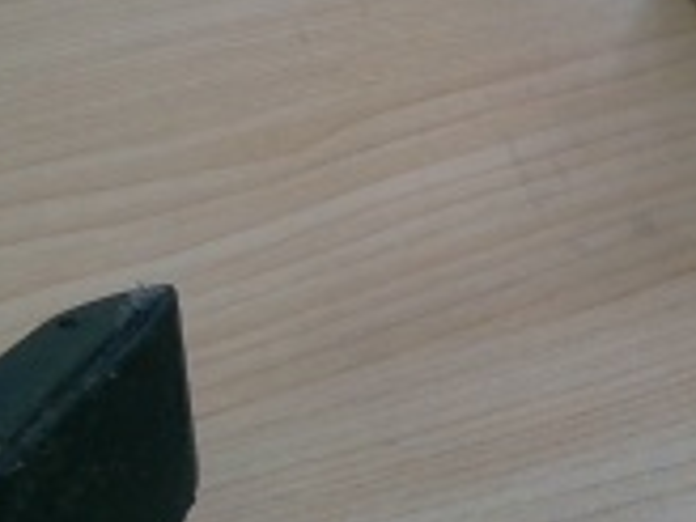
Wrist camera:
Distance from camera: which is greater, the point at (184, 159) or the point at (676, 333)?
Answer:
The point at (184, 159)
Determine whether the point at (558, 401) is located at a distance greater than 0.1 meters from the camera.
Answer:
Yes
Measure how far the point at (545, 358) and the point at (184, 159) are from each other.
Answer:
About 0.106 meters
